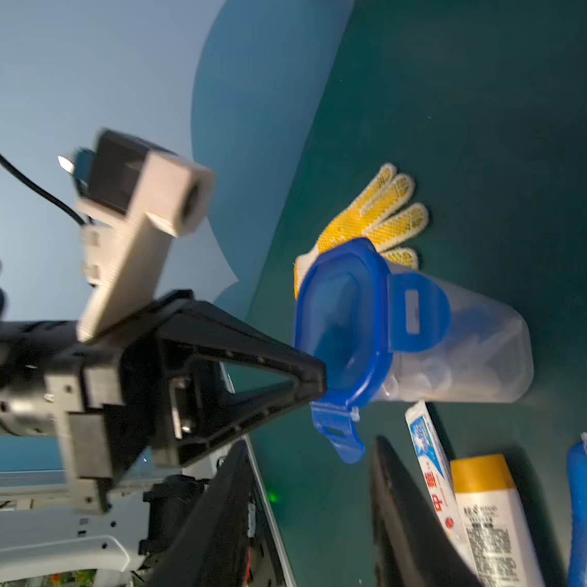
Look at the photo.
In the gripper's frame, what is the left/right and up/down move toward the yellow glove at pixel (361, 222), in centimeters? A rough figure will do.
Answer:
Right by 7 centimeters, down by 5 centimeters.
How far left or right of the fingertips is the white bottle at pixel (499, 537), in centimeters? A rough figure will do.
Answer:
Right by 12 centimeters.
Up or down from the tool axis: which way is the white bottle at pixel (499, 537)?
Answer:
Down.
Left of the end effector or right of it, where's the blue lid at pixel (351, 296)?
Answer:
Right.
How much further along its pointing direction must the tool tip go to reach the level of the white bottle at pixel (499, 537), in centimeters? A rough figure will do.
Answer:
Approx. 6 centimeters.
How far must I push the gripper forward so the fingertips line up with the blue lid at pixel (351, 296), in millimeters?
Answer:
Approx. 94 millimeters.
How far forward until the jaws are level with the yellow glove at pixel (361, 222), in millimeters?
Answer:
Approx. 335 millimeters.
